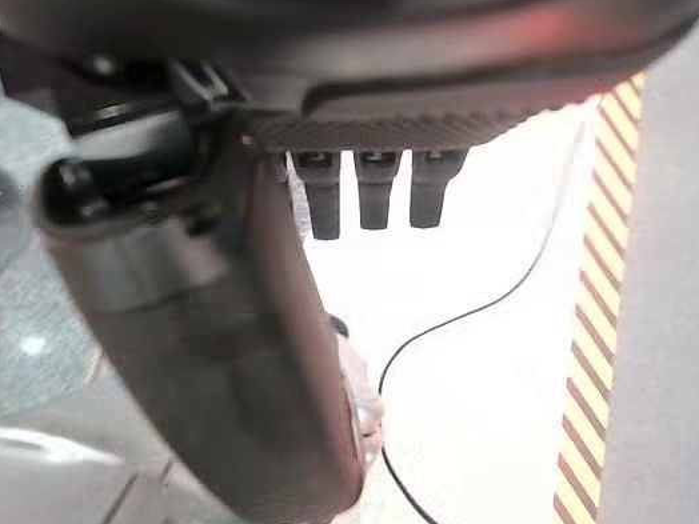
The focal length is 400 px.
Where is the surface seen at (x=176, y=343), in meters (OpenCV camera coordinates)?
(-0.029, 0.014, 0.066)

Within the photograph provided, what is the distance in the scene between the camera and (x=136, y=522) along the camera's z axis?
102mm

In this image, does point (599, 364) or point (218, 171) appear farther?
point (599, 364)

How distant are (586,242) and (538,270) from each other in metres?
0.09

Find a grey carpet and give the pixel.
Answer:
(686, 331)

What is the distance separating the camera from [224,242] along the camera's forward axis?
61mm

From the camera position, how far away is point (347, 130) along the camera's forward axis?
6.5 centimetres

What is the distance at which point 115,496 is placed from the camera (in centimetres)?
10.7

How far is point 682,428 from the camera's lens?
60.8 cm

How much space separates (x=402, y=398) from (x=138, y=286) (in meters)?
0.60

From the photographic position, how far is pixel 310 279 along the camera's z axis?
81 millimetres

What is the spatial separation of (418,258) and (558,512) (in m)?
0.42

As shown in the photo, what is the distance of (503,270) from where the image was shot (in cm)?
64.8

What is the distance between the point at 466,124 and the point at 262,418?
0.07 metres

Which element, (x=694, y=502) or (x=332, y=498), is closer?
(x=332, y=498)

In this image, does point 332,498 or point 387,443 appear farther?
point 387,443

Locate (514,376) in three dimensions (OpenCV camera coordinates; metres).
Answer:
(0.253, 0.177, 0.624)

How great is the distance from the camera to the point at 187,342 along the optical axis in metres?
0.07
